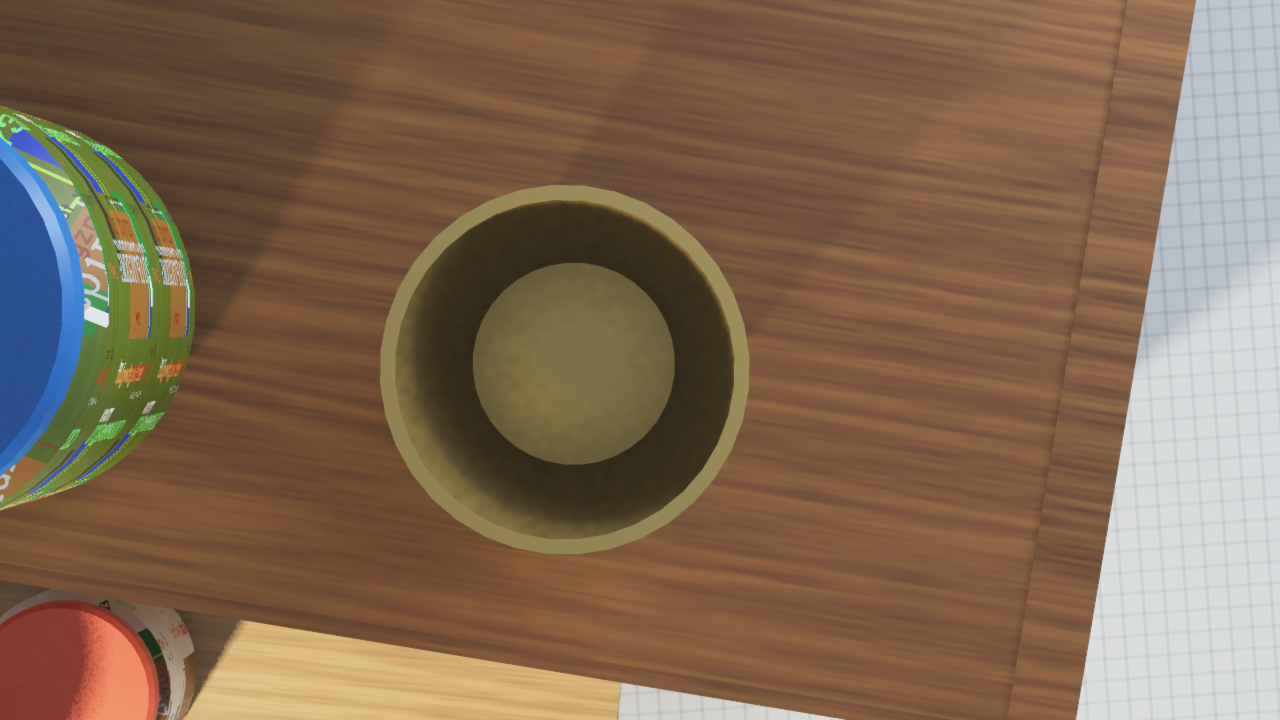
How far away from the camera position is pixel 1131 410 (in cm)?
135.1

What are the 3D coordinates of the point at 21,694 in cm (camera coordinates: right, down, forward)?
(-22.1, 12.0, 125.0)

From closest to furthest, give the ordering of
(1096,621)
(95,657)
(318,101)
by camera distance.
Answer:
(318,101) → (95,657) → (1096,621)

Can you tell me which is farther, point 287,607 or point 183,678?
point 183,678

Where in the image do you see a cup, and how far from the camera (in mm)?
(564, 369), 786 mm

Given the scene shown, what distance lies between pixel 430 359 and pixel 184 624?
635 mm

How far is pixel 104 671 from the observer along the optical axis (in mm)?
1250

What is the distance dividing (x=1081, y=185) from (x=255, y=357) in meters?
0.19

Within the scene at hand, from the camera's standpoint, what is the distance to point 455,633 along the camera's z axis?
2.593 ft

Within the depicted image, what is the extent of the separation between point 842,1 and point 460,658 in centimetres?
60.7

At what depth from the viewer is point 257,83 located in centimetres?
78.9

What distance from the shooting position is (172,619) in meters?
1.33

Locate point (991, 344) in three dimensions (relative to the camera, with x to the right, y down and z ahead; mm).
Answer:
(79, -4, 789)

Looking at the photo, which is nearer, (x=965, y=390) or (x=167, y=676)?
(x=965, y=390)

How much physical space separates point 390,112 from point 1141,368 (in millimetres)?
618

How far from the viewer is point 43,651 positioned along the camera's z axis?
125.0 cm

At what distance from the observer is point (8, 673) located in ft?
4.10

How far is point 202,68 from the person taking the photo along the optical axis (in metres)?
0.79
